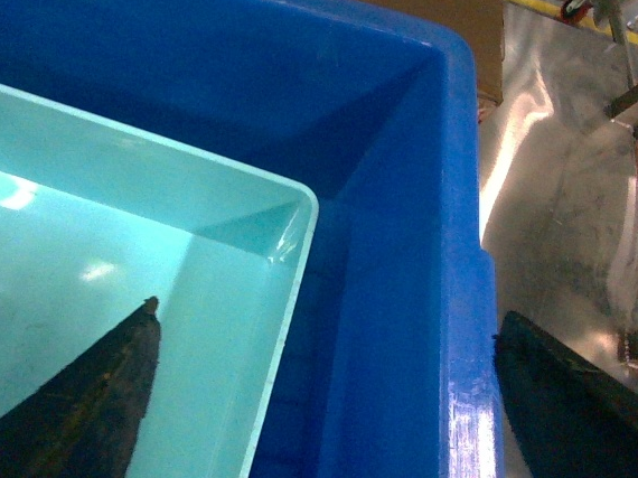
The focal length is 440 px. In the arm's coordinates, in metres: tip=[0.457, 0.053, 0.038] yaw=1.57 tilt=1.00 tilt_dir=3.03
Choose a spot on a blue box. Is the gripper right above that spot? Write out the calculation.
Blue box: pixel (343, 96)
Where the gripper would land: (263, 377)
Offset right in the image ≈ 0.035 m
Offset up in the image ≈ 0.146 m
Image right, in the arm's axes = (cos(yaw), sin(yaw)) = (cos(1.57), sin(1.57)) = (0.001, 1.000)
Image up, in the arm's axes = (-sin(yaw), cos(yaw)) = (-1.000, 0.001)
Move = offset right · image right + offset up · image up = 0.035 · (0.001, 1.000) + 0.146 · (-1.000, 0.001) = (-0.146, 0.035) m
Target = tip + move = (0.457, 0.053) + (-0.146, 0.035) = (0.311, 0.088) m
Length of the move = √((-0.146)² + 0.035²) = 0.150 m
Lined up (within 0.02 m)? 0.150 ≥ 0.02, so no
